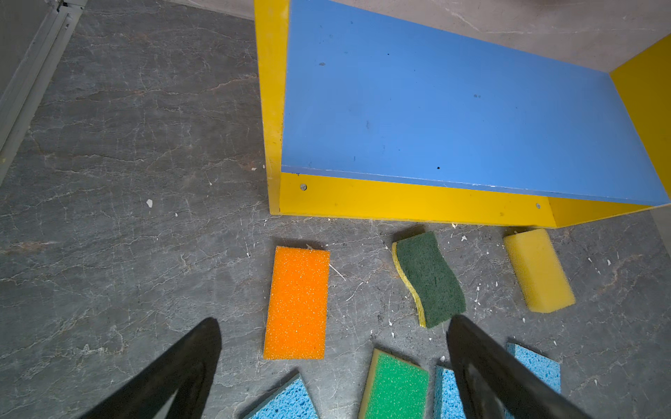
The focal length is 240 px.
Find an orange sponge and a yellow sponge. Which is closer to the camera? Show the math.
Orange sponge: at (299, 288), depth ~ 28.2 cm
Yellow sponge: at (541, 278), depth ~ 36.0 cm
Comparison: 28.2 < 36.0
Answer: orange sponge
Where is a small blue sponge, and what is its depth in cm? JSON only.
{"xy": [290, 403], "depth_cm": 25.2}
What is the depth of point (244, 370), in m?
0.263
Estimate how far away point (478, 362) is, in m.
0.077
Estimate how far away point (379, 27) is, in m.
0.272
